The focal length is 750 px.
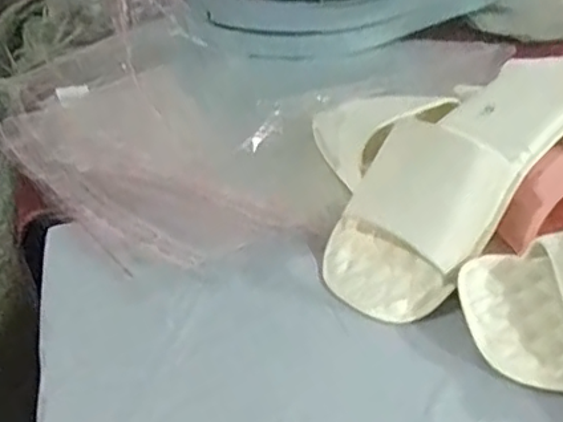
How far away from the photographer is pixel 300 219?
1.955 feet

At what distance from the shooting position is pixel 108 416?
1.463 ft

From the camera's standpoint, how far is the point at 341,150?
65.6 centimetres

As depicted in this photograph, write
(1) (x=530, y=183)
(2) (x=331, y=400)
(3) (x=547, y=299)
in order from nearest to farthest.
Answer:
(2) (x=331, y=400)
(3) (x=547, y=299)
(1) (x=530, y=183)

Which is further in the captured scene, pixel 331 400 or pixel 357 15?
pixel 357 15

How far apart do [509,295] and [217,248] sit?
215 millimetres

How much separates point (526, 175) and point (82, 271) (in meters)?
0.334

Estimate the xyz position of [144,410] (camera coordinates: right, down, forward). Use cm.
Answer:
(-8.2, 11.9, 44.2)

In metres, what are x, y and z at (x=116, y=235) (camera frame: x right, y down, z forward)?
(-0.129, 0.019, 0.588)

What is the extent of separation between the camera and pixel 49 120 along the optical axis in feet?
2.359

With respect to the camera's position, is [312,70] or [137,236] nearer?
[137,236]

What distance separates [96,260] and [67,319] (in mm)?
58

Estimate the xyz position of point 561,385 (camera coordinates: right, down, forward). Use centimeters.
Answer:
(16.6, 10.4, 44.3)

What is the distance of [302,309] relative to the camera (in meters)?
0.508

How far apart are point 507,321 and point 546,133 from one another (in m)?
0.164

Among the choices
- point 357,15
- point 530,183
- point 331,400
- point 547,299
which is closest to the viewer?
point 331,400

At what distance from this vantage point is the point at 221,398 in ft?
1.441

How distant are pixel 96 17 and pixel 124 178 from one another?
37.8 cm

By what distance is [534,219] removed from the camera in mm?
528

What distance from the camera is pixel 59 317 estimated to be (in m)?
0.533

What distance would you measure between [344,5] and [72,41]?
12.63 inches

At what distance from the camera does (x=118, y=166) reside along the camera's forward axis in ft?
2.220
